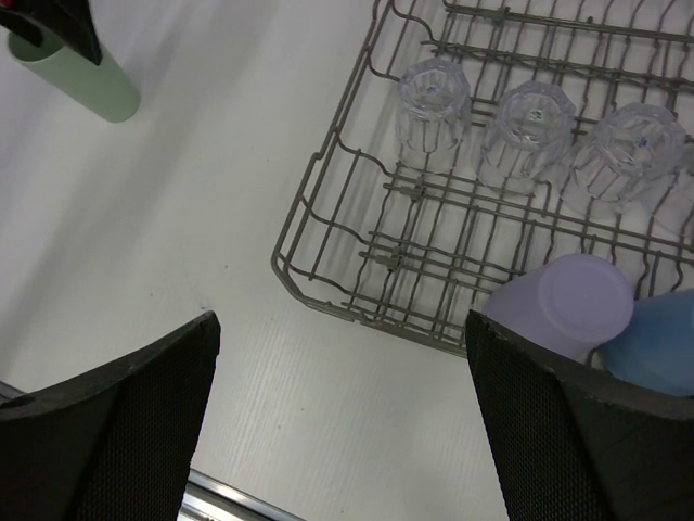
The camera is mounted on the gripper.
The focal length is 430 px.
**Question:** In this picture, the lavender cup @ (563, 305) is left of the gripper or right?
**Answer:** right

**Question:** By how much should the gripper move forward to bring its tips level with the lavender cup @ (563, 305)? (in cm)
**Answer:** 7.5 centimeters

